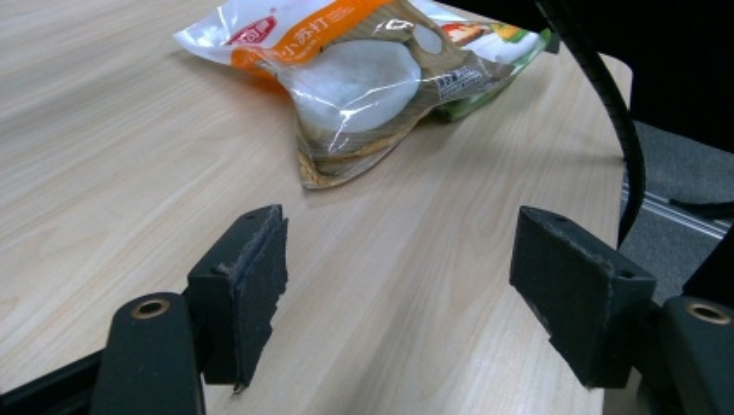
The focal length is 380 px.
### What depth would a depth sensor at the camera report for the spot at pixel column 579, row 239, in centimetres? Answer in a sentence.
Its depth is about 8 centimeters.

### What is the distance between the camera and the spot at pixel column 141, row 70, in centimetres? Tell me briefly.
28 centimeters from the camera.

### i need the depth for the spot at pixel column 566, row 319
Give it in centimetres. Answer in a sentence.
It's about 8 centimeters away.

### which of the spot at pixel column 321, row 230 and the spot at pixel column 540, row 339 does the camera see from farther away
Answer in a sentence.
That's the spot at pixel column 321, row 230.

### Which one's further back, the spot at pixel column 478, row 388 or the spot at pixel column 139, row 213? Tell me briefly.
The spot at pixel column 139, row 213, I'd say.

